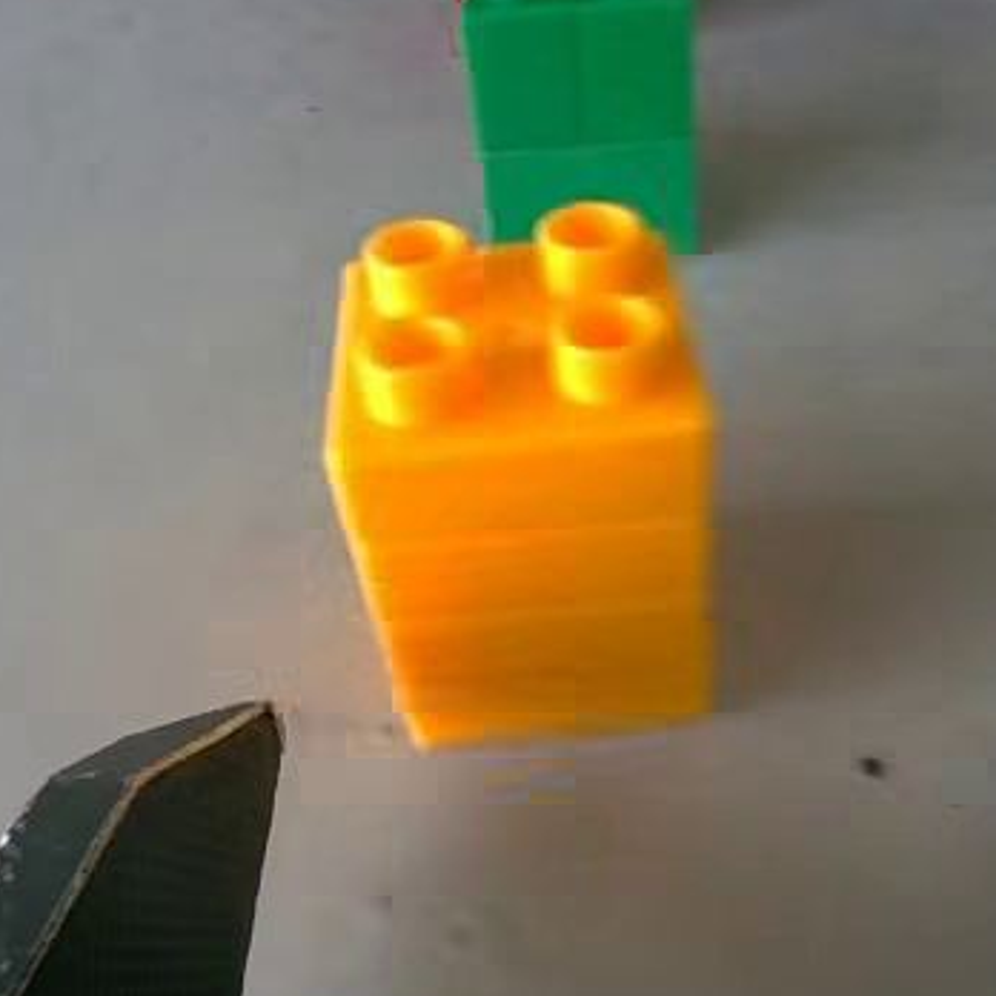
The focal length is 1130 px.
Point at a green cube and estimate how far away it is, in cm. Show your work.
Position in the image: (596, 110)
Edges: (472, 119), (693, 114)
Span in the image = √((693 - 472)² + (119 - 114)²) = 221 px
Actual span ≈ 3.2 cm
Depth = focal length × actual span / span in the image = 1130 × 3.2 / 221 = 16.4 cm
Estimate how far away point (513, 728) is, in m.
0.12
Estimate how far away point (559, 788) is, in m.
0.12
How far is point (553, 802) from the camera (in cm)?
11.8
